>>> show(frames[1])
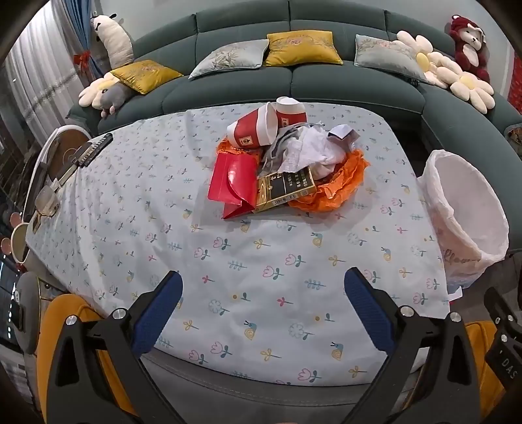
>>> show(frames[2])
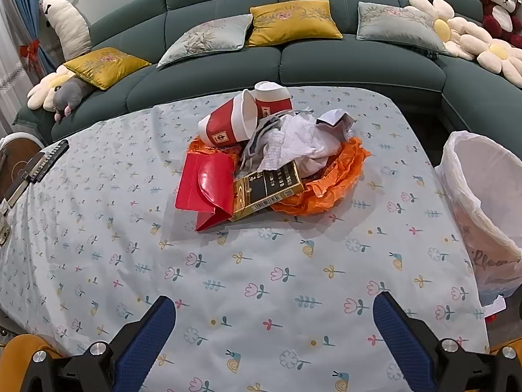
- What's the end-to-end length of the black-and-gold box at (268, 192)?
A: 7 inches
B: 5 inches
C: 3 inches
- C
